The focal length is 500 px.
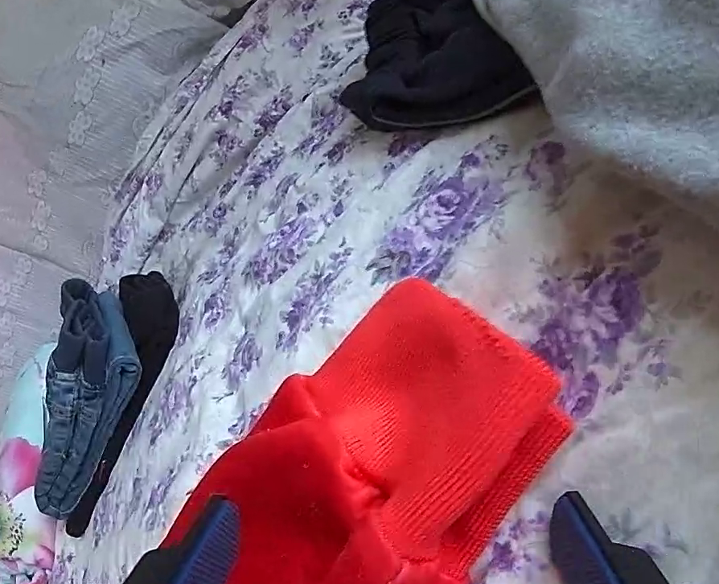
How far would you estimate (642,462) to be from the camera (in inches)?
3.45

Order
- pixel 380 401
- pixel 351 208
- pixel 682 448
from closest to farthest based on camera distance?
1. pixel 682 448
2. pixel 380 401
3. pixel 351 208

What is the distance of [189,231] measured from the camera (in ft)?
1.867

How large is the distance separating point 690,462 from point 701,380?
0.060ft

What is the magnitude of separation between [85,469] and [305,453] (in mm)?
441

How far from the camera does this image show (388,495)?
0.360 ft

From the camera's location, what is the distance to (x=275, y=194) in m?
0.411

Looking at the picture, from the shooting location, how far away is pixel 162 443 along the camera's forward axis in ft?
1.084

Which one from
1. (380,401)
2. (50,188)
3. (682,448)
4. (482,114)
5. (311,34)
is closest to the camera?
(682,448)

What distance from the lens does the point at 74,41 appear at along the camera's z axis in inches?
20.84

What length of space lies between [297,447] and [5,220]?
77.9 cm

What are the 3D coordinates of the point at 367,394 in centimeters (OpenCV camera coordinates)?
(0.2, 2.7, 13.1)

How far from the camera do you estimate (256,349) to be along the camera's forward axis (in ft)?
0.919

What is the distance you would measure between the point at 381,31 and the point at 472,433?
31.4 centimetres

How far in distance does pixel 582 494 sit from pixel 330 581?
0.213 feet

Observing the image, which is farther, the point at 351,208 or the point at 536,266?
the point at 351,208

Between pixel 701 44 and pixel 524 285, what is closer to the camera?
pixel 701 44

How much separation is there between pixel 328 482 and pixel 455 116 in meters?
0.180

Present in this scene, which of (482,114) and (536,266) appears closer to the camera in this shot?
(536,266)

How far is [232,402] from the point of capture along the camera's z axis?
0.268 m

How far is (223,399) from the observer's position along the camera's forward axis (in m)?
0.279

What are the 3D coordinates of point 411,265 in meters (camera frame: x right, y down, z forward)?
(0.021, -0.011, 0.201)

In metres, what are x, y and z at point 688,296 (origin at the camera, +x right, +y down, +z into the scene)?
(0.077, -0.002, 0.098)
